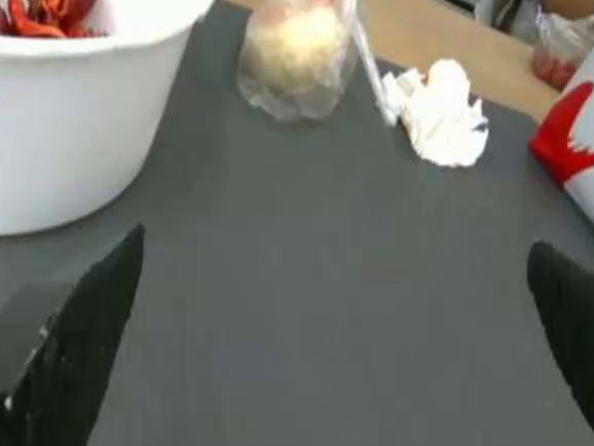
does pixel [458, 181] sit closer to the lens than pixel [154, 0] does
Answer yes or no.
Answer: No
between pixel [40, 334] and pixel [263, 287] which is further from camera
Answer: pixel [263, 287]
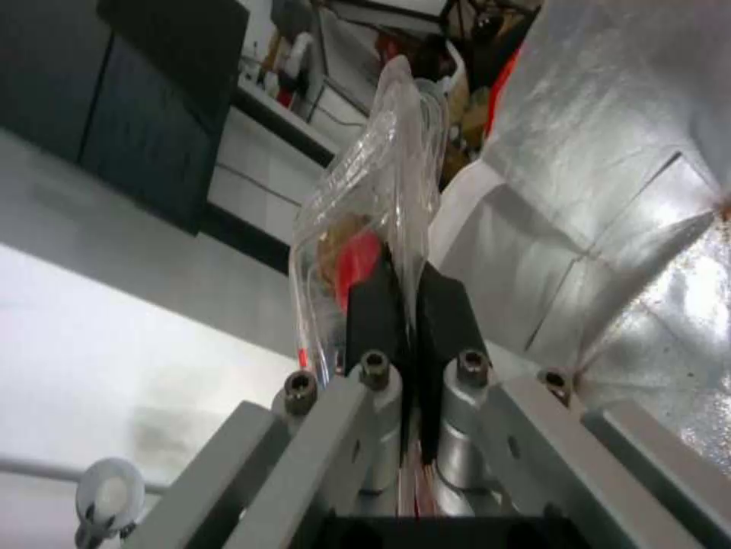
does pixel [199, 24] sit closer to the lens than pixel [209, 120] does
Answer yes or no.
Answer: No
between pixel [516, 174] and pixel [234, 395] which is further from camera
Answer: pixel [234, 395]
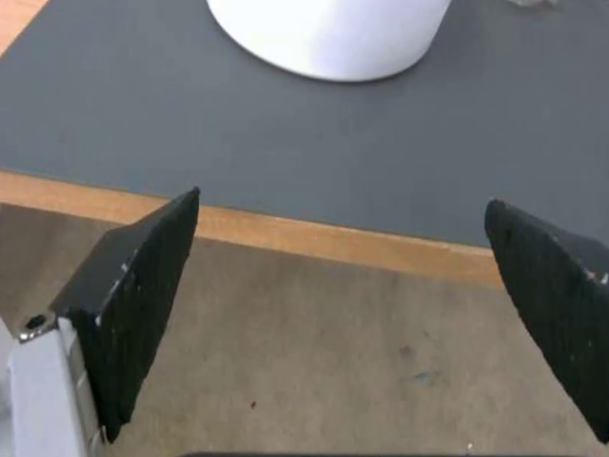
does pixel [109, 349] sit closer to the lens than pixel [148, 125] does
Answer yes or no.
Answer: Yes
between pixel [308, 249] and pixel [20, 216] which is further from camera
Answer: pixel [20, 216]
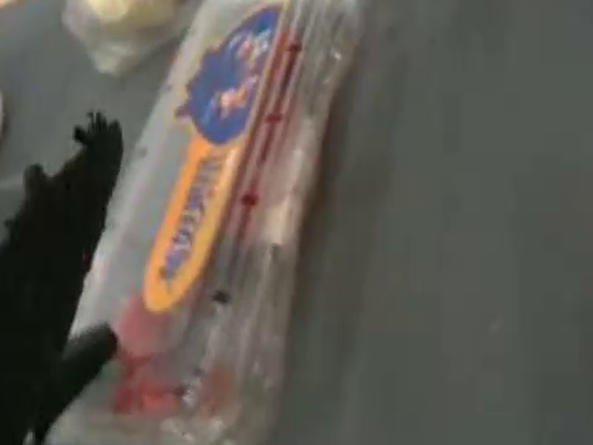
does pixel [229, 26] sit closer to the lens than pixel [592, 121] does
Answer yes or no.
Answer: No
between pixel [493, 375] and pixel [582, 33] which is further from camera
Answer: pixel [582, 33]
